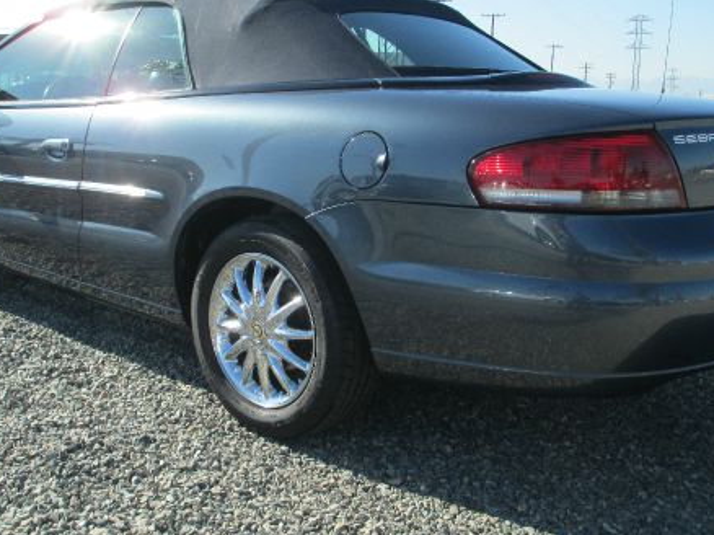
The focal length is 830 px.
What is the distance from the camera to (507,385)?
228 centimetres

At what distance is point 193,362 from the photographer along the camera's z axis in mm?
3444

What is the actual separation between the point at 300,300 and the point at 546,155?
908mm

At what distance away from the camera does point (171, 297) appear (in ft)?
9.96

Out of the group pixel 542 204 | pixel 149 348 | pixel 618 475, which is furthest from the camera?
pixel 149 348

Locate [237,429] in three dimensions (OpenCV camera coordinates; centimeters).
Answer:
(-40, 54, 281)

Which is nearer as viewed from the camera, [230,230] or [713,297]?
[713,297]

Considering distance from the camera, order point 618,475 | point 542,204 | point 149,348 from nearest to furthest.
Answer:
point 542,204
point 618,475
point 149,348

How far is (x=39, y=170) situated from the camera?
11.3 ft

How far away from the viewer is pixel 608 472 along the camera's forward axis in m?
2.57

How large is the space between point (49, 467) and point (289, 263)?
0.93m

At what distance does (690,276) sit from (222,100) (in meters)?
1.60

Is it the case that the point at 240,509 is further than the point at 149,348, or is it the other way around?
the point at 149,348

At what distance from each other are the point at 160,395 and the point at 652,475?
5.57ft

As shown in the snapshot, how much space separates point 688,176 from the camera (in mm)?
2194

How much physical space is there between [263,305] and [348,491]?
658mm

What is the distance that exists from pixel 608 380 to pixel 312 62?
4.57ft

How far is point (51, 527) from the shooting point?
7.06 ft

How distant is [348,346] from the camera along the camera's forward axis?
2507mm

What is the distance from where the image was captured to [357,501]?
2.35 meters

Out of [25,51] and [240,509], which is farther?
[25,51]

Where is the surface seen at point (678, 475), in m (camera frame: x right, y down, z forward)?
(0.97, 0.62, 2.55)

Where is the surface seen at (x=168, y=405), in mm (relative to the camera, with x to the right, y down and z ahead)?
(-671, 490, 2979)
